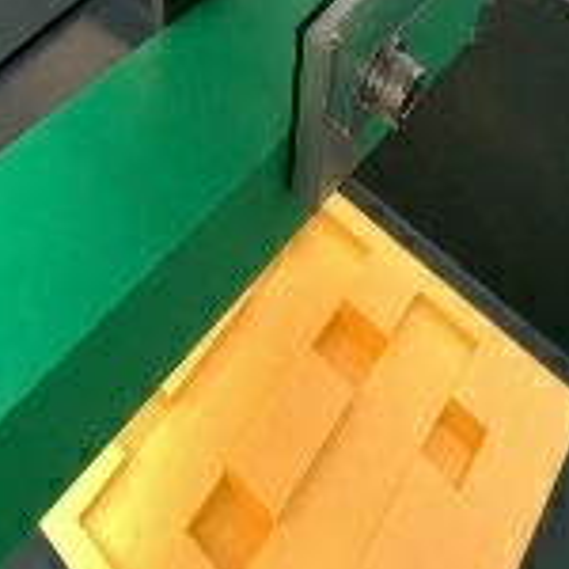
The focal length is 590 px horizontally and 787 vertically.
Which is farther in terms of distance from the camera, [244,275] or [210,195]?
[244,275]

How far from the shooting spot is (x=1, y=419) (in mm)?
86

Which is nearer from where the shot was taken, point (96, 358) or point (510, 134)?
point (96, 358)

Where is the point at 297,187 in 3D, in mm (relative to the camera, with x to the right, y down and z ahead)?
(3, -16, 129)

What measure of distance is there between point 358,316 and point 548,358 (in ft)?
0.48

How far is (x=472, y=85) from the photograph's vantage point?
0.38 m

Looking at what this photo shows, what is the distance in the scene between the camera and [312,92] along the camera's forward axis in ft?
0.36

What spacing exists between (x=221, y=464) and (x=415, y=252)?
0.20m

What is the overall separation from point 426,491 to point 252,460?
89 millimetres

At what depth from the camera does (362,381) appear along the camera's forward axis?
36.4 cm

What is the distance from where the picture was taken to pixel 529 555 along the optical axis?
36.3 cm

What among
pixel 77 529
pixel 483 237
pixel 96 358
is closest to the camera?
pixel 96 358

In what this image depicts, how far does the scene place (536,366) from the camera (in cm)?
35.2

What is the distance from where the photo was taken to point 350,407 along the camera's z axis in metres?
0.34

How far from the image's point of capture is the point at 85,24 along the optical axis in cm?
51.2

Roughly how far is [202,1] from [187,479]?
21.8cm

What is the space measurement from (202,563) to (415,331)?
0.16 metres

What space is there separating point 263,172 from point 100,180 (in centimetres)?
3.3

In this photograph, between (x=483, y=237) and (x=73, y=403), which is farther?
(x=483, y=237)

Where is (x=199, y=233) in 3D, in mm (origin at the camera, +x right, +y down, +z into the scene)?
(-16, -7, 110)

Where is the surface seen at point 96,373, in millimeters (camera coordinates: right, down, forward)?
(-33, 12, 102)

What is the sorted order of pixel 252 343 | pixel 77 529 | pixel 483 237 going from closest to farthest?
pixel 77 529 → pixel 252 343 → pixel 483 237

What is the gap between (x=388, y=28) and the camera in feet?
0.36
